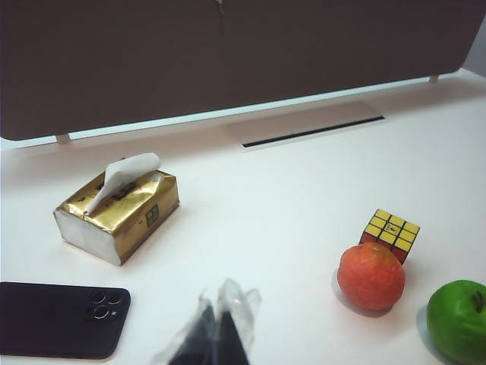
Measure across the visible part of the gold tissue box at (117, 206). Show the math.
Real size ≈ 13.5 cm
Endpoints: (79, 246), (151, 172)
Size in pixels = √((151 - 79)² + (246 - 172)²) = 103 px
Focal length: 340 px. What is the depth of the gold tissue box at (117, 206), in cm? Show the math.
Depth = focal length · real size / size in pixels = 340 · 13.5 / 103 = 44.6 cm
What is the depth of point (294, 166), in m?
0.645
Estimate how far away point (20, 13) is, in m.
0.504
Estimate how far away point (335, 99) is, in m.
0.888
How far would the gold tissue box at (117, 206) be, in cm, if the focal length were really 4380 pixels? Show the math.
Depth = focal length · real size / size in pixels = 4380 · 13.5 / 103 = 574.1 cm
